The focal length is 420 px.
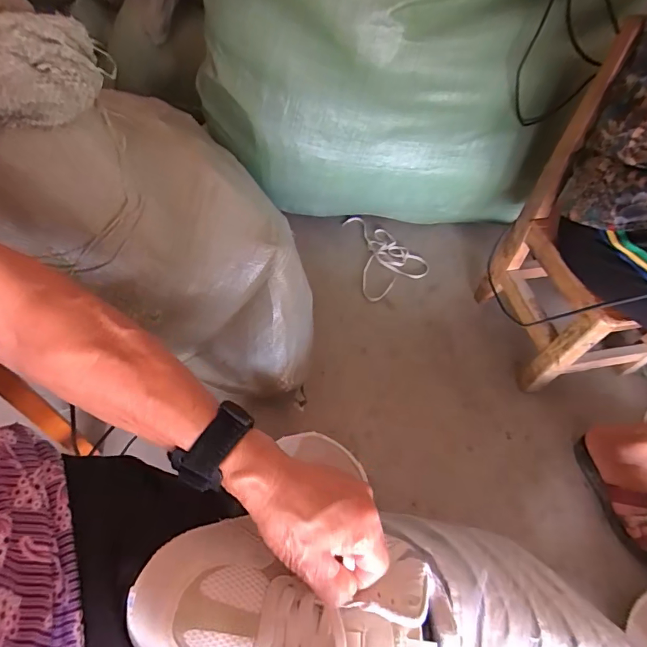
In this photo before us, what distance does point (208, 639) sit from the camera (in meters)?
0.263

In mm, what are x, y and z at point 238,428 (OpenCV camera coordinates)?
(-54, 66, 262)

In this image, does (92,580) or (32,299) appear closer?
(32,299)

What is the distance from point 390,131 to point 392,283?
1.116 feet

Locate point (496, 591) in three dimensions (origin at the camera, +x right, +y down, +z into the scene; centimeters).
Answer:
(18.3, 28.5, 44.2)

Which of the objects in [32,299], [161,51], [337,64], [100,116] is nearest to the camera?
[32,299]

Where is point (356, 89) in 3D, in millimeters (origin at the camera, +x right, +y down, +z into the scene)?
(59, -428, 761)

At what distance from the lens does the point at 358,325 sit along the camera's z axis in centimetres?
95.2

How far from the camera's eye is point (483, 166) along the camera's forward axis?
895mm

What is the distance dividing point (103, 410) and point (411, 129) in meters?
0.794

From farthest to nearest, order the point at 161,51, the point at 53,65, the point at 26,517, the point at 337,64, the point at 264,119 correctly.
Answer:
the point at 161,51 > the point at 264,119 > the point at 337,64 > the point at 53,65 > the point at 26,517

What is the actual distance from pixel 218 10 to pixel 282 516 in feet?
2.966

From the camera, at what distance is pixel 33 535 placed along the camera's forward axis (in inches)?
10.24

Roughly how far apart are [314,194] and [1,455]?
81.8 centimetres

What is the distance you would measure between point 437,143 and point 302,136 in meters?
0.279

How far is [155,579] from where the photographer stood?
0.271 metres

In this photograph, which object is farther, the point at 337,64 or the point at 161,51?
the point at 161,51

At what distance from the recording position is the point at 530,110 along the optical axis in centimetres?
80.8

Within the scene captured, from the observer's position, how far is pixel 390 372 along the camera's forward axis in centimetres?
86.8

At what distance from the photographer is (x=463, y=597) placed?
0.438 metres

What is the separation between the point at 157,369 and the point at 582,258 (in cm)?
66.8

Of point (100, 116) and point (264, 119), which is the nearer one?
point (100, 116)

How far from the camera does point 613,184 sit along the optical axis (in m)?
0.576
